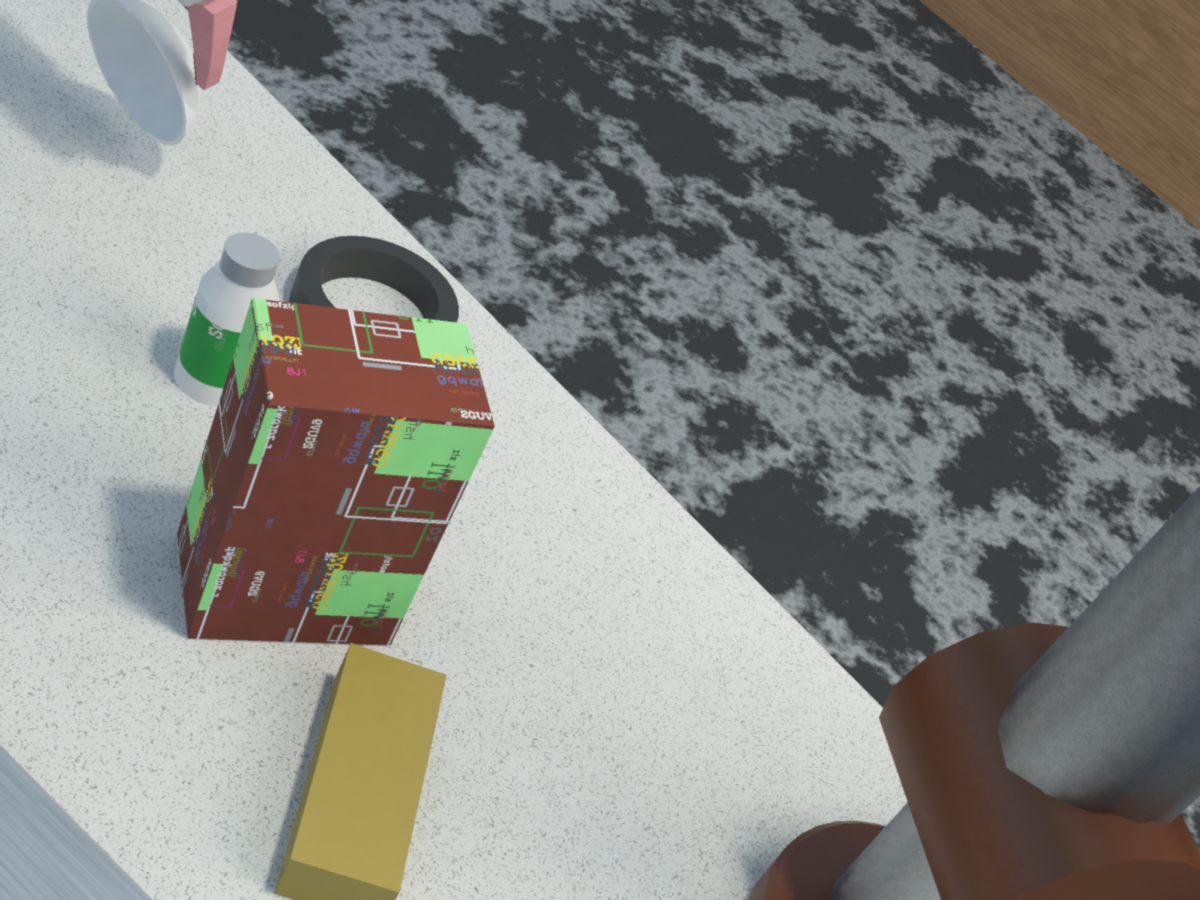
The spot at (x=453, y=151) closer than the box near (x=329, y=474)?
no
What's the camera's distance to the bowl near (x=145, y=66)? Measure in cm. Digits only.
106.6
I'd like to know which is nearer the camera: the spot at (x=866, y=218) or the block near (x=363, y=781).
block near (x=363, y=781)
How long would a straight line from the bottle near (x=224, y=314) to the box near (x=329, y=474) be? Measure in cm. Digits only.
17.9
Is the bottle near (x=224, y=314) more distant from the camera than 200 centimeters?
no
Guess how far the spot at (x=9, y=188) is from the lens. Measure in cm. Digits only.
101.0
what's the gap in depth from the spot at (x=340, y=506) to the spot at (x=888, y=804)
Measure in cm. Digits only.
14.7
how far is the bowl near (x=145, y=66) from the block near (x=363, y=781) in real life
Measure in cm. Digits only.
52.5
